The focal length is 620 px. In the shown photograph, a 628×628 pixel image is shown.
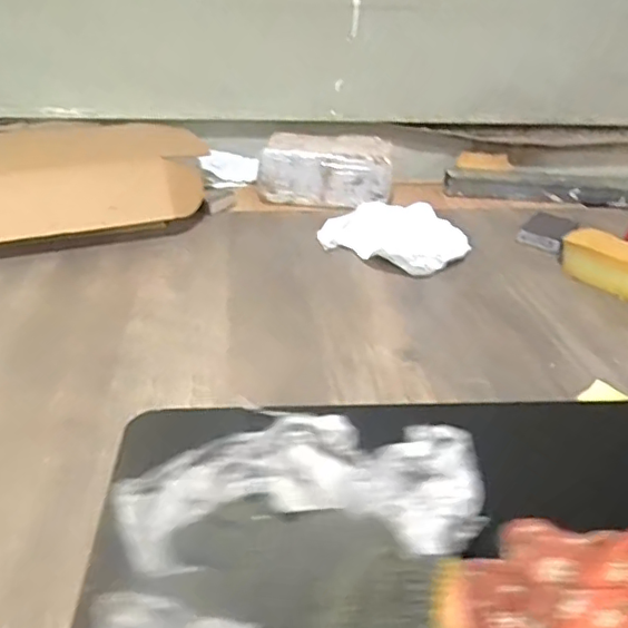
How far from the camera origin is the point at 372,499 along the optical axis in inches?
15.47

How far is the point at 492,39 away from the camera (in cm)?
137.2

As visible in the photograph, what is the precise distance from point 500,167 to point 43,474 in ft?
3.298

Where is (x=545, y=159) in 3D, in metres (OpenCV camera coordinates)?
(0.484, -0.323, 1.303)

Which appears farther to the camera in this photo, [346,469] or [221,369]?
[221,369]

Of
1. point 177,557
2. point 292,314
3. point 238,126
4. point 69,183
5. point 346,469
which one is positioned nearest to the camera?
point 177,557

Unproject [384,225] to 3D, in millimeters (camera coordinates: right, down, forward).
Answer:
(107, -134, 941)

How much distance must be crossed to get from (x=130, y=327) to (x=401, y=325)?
1.105ft

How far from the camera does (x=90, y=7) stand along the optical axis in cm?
116.1

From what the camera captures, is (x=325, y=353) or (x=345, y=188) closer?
(x=325, y=353)

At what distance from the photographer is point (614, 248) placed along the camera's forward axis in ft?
2.910

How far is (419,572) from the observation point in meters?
0.320

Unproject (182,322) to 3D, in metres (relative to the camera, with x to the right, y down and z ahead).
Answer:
(-0.166, 0.011, 0.785)

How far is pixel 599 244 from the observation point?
2.935ft

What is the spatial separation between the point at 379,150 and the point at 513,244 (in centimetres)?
29.3

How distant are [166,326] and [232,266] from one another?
171mm

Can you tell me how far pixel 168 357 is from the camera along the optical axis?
721mm

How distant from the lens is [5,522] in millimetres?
505

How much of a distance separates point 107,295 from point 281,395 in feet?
1.017

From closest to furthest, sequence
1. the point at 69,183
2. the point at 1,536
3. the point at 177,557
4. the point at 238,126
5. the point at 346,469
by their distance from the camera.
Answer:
the point at 177,557
the point at 346,469
the point at 1,536
the point at 69,183
the point at 238,126

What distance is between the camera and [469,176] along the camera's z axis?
1.202 meters

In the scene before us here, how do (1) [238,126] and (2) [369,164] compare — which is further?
(1) [238,126]

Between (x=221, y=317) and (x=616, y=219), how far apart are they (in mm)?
815
